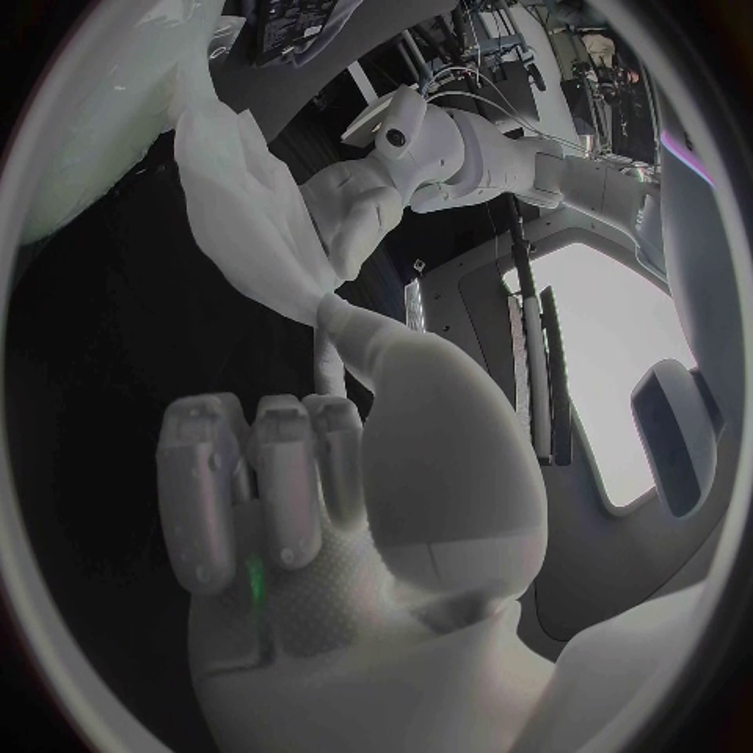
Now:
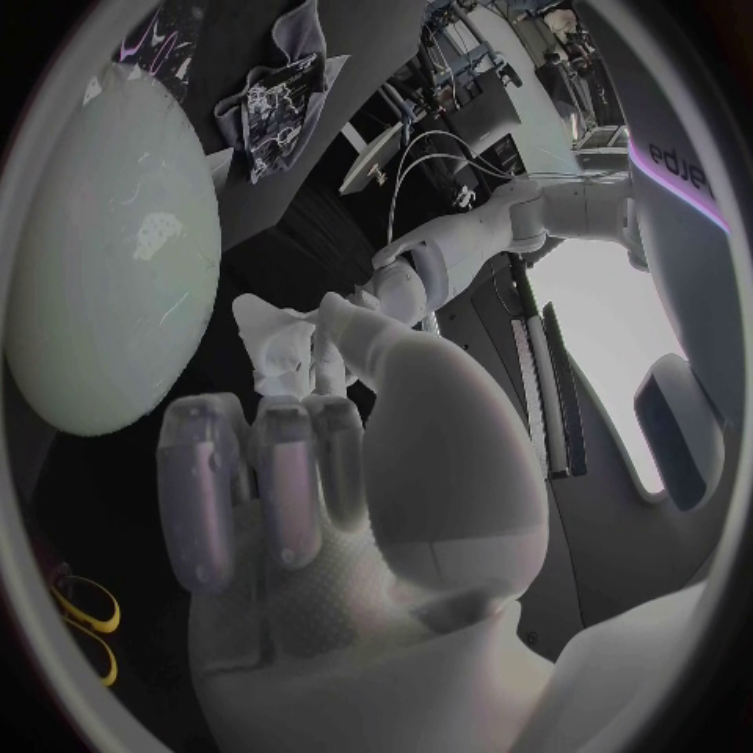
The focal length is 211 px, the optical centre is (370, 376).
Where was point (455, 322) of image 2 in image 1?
[440, 303]
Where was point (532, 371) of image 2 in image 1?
[524, 352]
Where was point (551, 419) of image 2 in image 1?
[538, 405]
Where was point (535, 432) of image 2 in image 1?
[521, 417]
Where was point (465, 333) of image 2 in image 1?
[448, 315]
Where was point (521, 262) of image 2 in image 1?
[524, 242]
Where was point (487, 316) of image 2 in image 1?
[471, 302]
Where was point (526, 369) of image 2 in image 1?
[518, 350]
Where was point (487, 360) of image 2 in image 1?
[466, 345]
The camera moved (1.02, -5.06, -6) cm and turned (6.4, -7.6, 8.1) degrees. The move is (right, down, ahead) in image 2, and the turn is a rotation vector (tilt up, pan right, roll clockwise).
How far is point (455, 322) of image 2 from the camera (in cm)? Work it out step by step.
In image 1: (440, 303)
Lens distortion: too large to triangulate
Estimated depth ≈ 229.0 cm
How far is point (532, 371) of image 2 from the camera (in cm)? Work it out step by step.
In image 1: (524, 352)
Lens distortion: too large to triangulate
Estimated depth ≈ 46.7 cm
